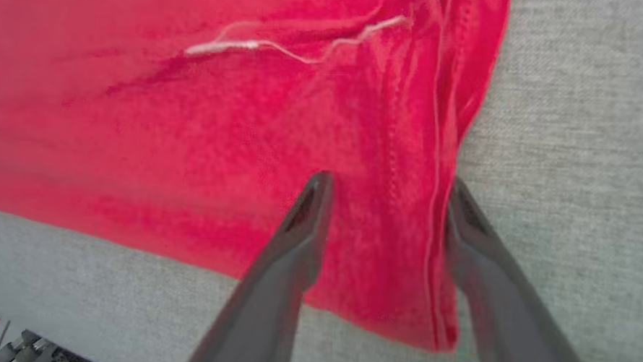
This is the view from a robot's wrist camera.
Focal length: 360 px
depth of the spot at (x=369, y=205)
11.0 centimetres
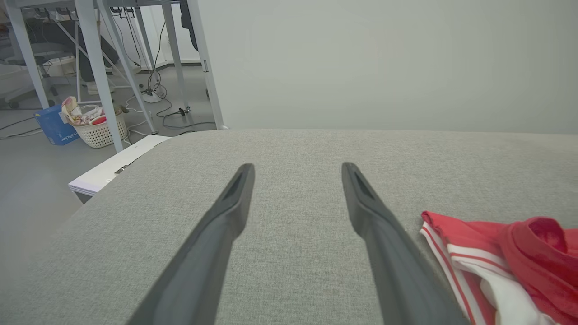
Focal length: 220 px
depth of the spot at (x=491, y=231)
20.4 centimetres
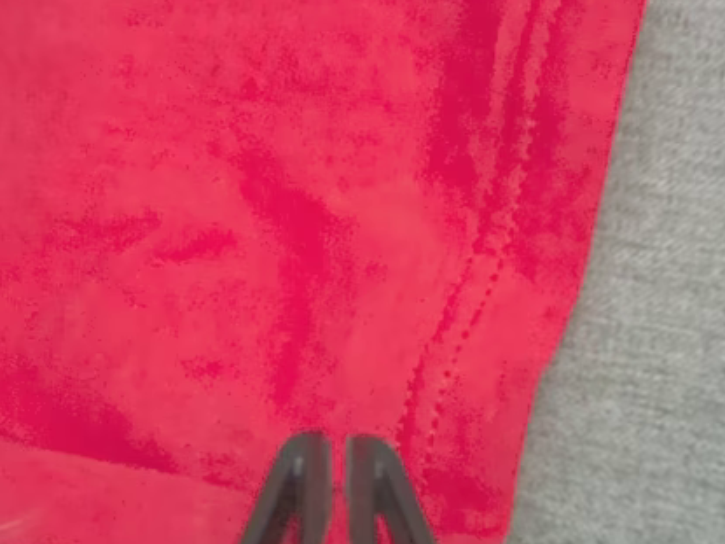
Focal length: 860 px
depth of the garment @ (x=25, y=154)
16.3 centimetres
